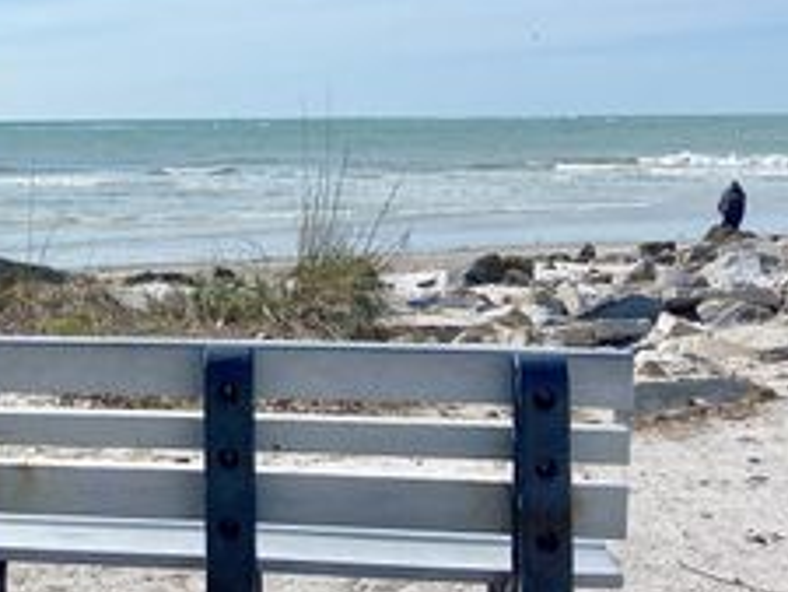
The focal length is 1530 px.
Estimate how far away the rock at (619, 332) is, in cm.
899.2
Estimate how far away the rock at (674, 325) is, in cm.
897.7
